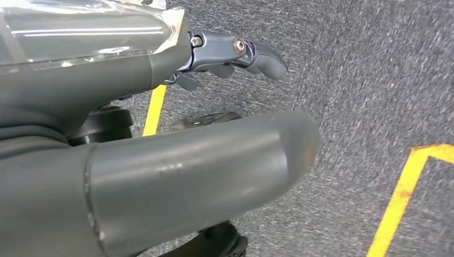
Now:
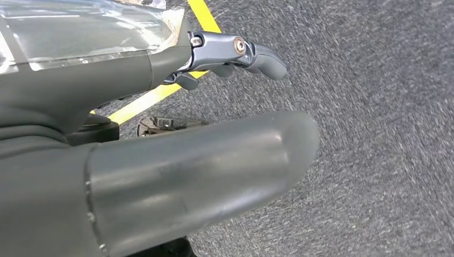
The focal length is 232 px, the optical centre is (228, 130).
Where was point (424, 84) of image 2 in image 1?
out of view
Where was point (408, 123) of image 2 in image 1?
out of view
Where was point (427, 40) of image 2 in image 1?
out of view
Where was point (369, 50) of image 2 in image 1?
out of view
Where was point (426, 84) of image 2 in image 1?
out of view
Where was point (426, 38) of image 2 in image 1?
out of view
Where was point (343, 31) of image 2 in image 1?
out of view
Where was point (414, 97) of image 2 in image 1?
out of view
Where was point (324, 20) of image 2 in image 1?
out of view
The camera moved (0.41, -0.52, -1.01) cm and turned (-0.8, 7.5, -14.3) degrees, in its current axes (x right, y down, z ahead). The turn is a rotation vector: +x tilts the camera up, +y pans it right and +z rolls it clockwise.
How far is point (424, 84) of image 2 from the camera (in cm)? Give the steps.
Match in image 1: out of view, so can't triangulate
Depth ≈ 22.4 cm
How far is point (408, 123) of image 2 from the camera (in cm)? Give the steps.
Match in image 1: out of view, so can't triangulate
Depth ≈ 23.1 cm
